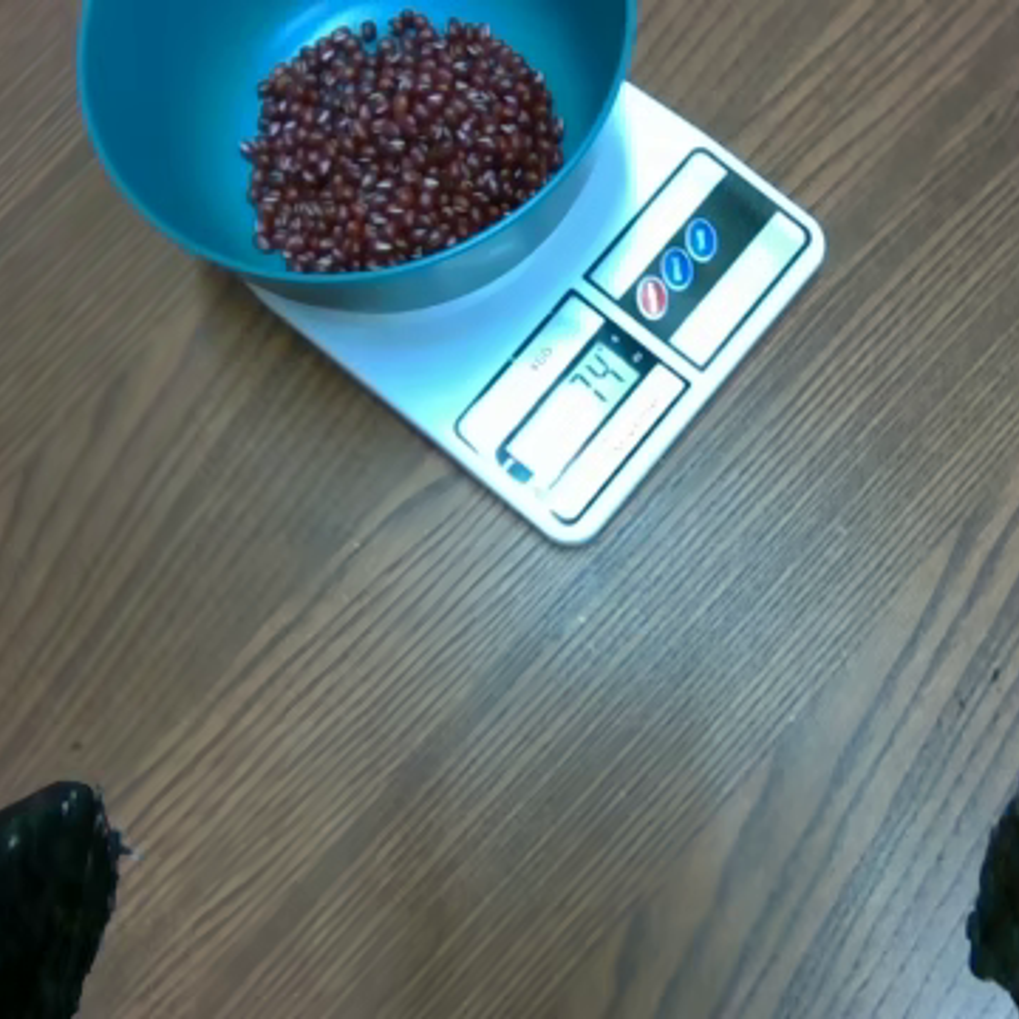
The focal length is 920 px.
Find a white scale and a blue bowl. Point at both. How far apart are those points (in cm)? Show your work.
White scale: pixel (553, 377), depth ≈ 32.7 cm
Blue bowl: pixel (176, 55), depth ≈ 30.5 cm
Offset across the image ≈ 16.4 cm
Depth offset = 32.7 - 30.5 = 2.2 cm
Distance = √(offset across the image² + depth offset²) = √(16.4² + 2.2²) = 16.5 cm
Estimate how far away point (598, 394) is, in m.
0.33
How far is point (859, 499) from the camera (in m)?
0.33
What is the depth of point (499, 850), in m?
0.32
